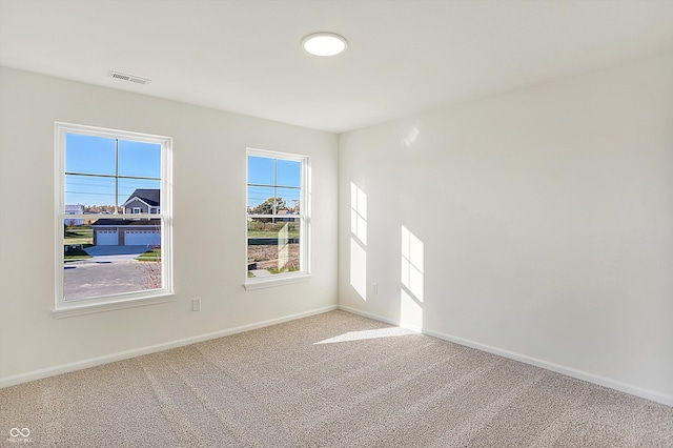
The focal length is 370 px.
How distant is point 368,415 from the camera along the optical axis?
243 centimetres

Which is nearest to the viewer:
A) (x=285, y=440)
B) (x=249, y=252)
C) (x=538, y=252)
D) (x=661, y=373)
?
(x=285, y=440)

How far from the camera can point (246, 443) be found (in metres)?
2.14

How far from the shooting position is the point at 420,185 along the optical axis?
4.11m

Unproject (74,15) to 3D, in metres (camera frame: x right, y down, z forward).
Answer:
(-1.50, -1.19, 2.11)

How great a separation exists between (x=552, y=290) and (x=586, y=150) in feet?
3.83

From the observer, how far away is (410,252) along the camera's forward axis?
4211 millimetres

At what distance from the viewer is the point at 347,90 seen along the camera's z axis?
333cm

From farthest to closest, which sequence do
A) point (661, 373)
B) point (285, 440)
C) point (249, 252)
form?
point (249, 252) > point (661, 373) > point (285, 440)

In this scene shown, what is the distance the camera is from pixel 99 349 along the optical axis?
10.6ft

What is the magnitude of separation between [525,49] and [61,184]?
377cm

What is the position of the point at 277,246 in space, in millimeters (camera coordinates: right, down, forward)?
(-746, 284, 4637)

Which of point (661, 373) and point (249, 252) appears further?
point (249, 252)

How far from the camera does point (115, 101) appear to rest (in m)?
3.29

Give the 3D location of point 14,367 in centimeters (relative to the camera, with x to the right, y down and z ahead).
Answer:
(-249, 111, 285)

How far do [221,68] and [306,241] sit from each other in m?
2.53

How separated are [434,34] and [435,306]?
2.69 meters

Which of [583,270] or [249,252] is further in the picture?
[249,252]

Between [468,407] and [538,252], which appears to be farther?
[538,252]

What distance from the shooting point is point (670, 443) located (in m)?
2.14

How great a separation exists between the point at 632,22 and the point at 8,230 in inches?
177

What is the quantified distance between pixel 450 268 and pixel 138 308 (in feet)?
10.1

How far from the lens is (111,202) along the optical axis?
341 centimetres
